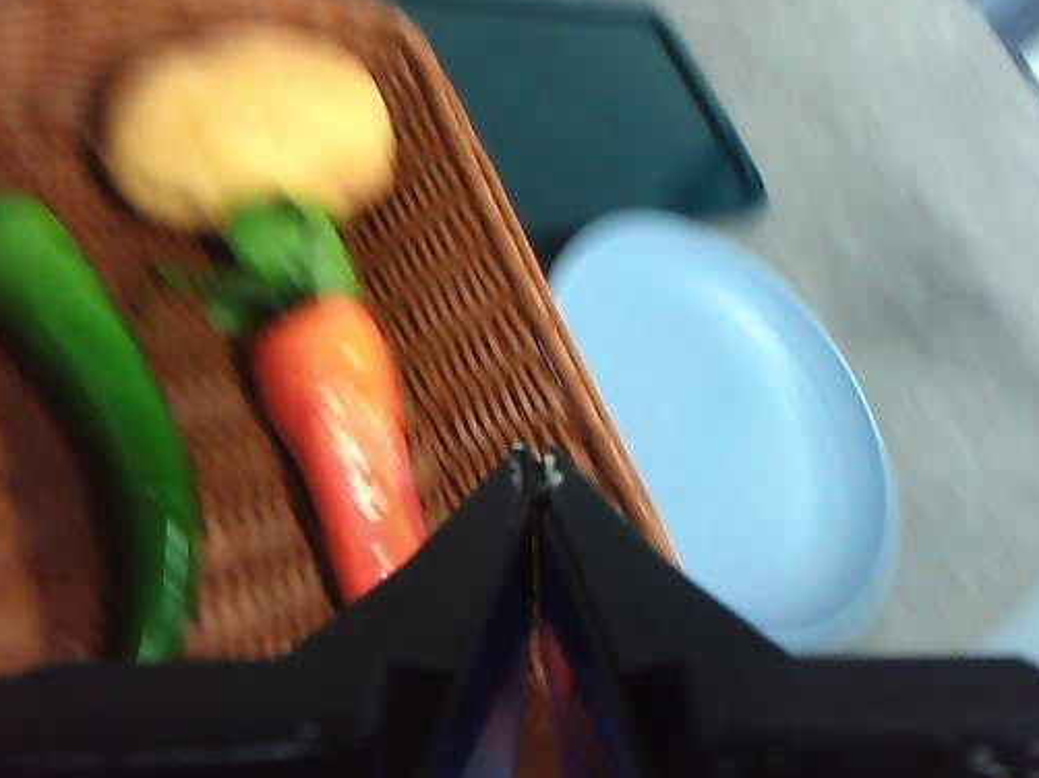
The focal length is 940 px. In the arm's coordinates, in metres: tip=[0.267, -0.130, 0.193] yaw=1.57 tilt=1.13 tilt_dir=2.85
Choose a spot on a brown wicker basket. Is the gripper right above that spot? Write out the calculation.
Brown wicker basket: at (481, 311)
Where the gripper would land: (190, 766)
Offset right in the image ≈ 0.055 m
Offset up in the image ≈ 0.142 m
Image right, in the arm's axes = (cos(yaw), sin(yaw)) = (cos(1.57), sin(1.57)) = (0.001, 1.000)
Image up, in the arm's axes = (-sin(yaw), cos(yaw)) = (-1.000, 0.001)
Move = offset right * image right + offset up * image up = 0.055 * (0.001, 1.000) + 0.142 * (-1.000, 0.001) = (-0.142, 0.055) m
Target = tip + move = (0.267, -0.130) + (-0.142, 0.055) = (0.125, -0.075) m
Distance to move = sqrt((-0.142)^2 + 0.055^2) = 0.152 m
Lined up (within 0.02 m)? 0.152 >= 0.02, so no
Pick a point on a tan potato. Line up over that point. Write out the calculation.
Tan potato: at (251, 121)
Where the gripper would land: (190, 766)
Offset right in the image ≈ -0.039 m (measured in the arm's xy plane; from this camera angle, the point appears right of the landing spot)
Offset up in the image ≈ 0.161 m
Image right, in the arm's axes = (cos(yaw), sin(yaw)) = (cos(1.57), sin(1.57)) = (0.001, 1.000)
Image up, in the arm's axes = (-sin(yaw), cos(yaw)) = (-1.000, 0.001)
Move = offset right * image right + offset up * image up = -0.039 * (0.001, 1.000) + 0.161 * (-1.000, 0.001) = (-0.161, -0.039) m
Target = tip + move = (0.267, -0.130) + (-0.161, -0.039) = (0.106, -0.169) m
Distance to move = sqrt((-0.161)^2 + (-0.039)^2) = 0.166 m
Lined up before moving (within 0.02 m)? 0.166 >= 0.02, so no
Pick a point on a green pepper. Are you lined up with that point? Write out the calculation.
Green pepper: at (67, 350)
Where the gripper would land: (190, 766)
Offset right in the image ≈ -0.064 m
Offset up in the image ≈ 0.084 m
Image right, in the arm's axes = (cos(yaw), sin(yaw)) = (cos(1.57), sin(1.57)) = (0.001, 1.000)
Image up, in the arm's axes = (-sin(yaw), cos(yaw)) = (-1.000, 0.001)
Move = offset right * image right + offset up * image up = -0.064 * (0.001, 1.000) + 0.084 * (-1.000, 0.001) = (-0.084, -0.064) m
Target = tip + move = (0.267, -0.130) + (-0.084, -0.064) = (0.183, -0.194) m
Distance to move = sqrt((-0.084)^2 + (-0.064)^2) = 0.106 m
Lined up (within 0.02 m)? 0.106 >= 0.02, so no
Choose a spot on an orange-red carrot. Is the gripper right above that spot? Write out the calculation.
Orange-red carrot: at (342, 435)
Where the gripper would land: (190, 766)
Offset right in the image ≈ 0.013 m
Offset up in the image ≈ 0.081 m
Image right, in the arm's axes = (cos(yaw), sin(yaw)) = (cos(1.57), sin(1.57)) = (0.001, 1.000)
Image up, in the arm's axes = (-sin(yaw), cos(yaw)) = (-1.000, 0.001)
Move = offset right * image right + offset up * image up = 0.013 * (0.001, 1.000) + 0.081 * (-1.000, 0.001) = (-0.081, 0.013) m
Target = tip + move = (0.267, -0.130) + (-0.081, 0.013) = (0.186, -0.117) m
Distance to move = sqrt((-0.081)^2 + 0.013^2) = 0.082 m
Lined up (within 0.02 m)? 0.082 >= 0.02, so no
